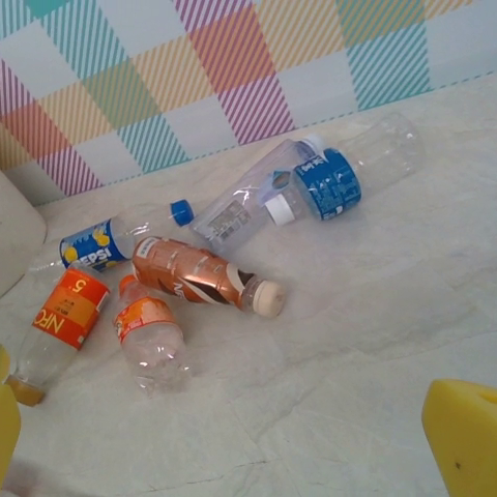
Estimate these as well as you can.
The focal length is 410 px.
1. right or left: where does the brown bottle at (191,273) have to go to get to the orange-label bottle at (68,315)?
left
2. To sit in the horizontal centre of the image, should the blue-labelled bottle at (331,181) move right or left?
left
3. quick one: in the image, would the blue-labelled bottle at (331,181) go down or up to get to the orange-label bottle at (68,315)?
down
